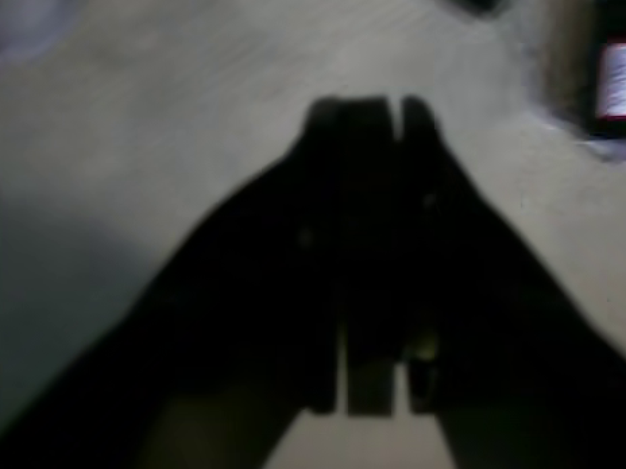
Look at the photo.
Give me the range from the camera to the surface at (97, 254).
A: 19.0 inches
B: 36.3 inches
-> B
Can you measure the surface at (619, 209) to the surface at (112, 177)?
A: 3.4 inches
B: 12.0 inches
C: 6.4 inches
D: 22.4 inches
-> D
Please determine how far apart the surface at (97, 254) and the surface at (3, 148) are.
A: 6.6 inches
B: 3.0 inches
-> A
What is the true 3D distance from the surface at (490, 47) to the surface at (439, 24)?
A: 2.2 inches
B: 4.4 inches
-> A
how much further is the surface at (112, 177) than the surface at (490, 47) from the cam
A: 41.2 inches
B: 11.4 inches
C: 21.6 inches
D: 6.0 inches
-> D
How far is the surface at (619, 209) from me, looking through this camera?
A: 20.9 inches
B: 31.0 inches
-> B
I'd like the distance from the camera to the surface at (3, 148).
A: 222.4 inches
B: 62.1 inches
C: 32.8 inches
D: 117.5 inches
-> C
